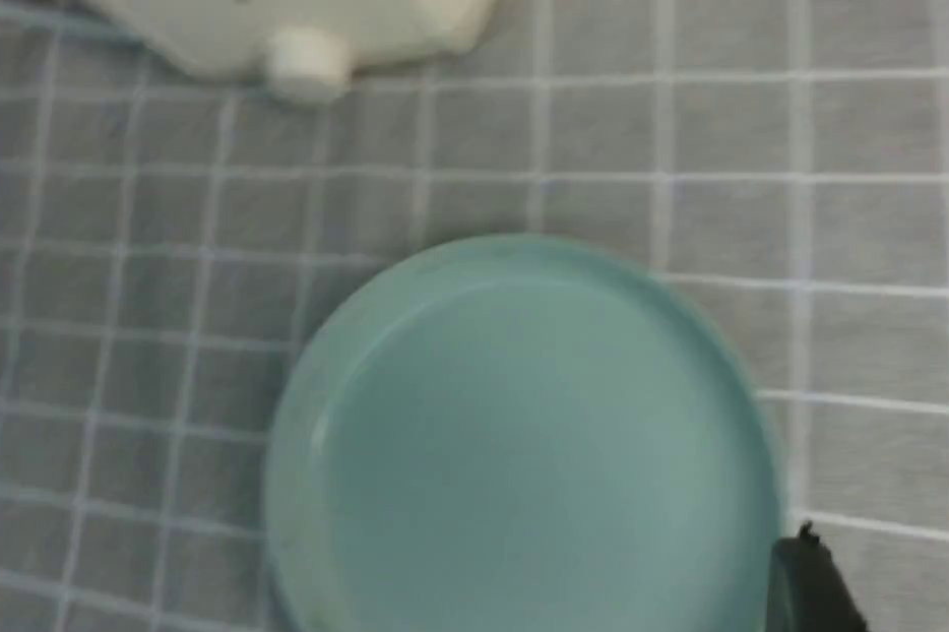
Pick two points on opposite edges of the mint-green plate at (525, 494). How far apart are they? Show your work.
Actual size ≈ 19.2 cm
Opposite edges: (265, 483), (777, 483)
Size in the image = 777 − 265 = 512 px
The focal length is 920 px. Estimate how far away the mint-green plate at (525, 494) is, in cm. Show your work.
Depth = focal length × actual size / size in the image = 920 × 19.2 / 512 = 34.5 cm
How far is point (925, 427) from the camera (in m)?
0.29
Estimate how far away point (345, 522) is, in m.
0.35
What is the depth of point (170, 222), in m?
0.41
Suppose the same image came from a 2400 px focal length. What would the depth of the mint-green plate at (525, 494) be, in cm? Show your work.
Depth = focal length × actual size / size in the image = 2400 × 19.2 / 512 = 90.0 cm
